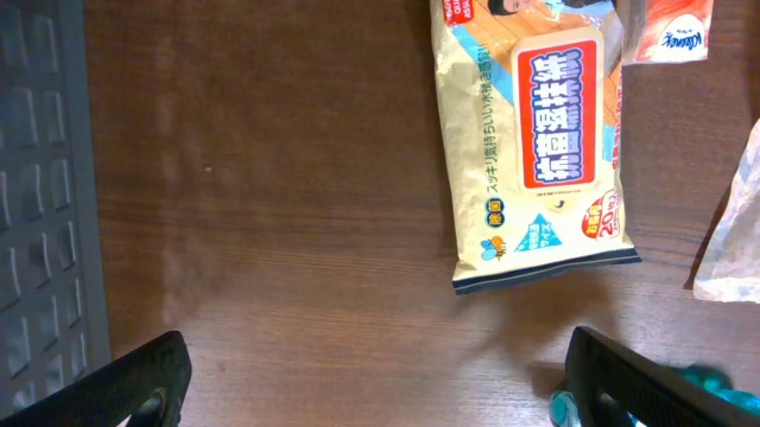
**Question:** Work out how far the gripper fingertips are from the yellow packet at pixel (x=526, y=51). Roughly is fine.
**Answer:** Approx. 205 mm

